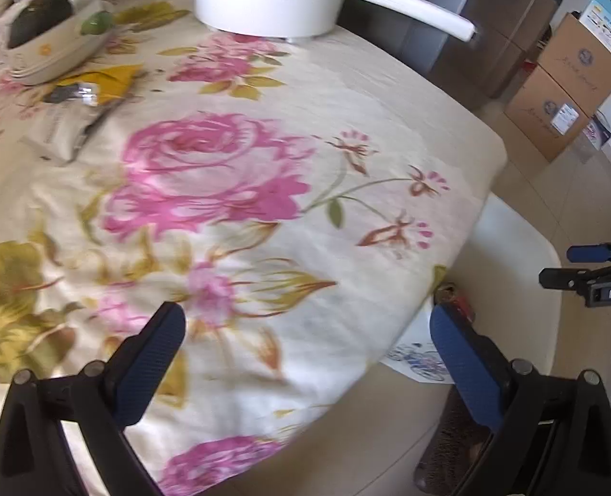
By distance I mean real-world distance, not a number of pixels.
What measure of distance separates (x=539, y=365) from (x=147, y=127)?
0.504 m

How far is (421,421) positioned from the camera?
44.8 centimetres

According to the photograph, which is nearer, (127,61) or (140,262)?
(140,262)

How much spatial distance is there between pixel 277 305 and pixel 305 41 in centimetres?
34.9

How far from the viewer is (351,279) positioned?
19.3 centimetres

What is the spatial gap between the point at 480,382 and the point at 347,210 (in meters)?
0.164

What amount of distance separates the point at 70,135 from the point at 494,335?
615mm

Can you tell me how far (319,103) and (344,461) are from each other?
1.722 ft

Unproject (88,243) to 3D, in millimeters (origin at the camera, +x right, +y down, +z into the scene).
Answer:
(-156, 0, 170)

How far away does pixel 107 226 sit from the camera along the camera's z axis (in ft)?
0.587

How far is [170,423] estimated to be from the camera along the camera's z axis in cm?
13.7

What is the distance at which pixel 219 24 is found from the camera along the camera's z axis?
282 millimetres

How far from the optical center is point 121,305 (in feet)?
0.526

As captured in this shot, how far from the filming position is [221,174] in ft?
0.693

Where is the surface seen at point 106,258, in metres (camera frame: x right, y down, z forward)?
(-0.137, 0.010, 0.170)

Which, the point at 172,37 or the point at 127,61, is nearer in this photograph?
the point at 127,61

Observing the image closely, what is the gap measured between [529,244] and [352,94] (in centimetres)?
33.0

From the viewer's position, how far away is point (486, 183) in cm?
26.9

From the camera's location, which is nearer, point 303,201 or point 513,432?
point 513,432

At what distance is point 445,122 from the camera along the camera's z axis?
30.3cm

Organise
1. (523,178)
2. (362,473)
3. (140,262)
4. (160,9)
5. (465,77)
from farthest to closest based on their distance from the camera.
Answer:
(523,178)
(465,77)
(362,473)
(160,9)
(140,262)

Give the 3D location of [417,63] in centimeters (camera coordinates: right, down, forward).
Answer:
(21.0, -33.8, 43.8)

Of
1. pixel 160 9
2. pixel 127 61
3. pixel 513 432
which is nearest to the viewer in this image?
pixel 513 432
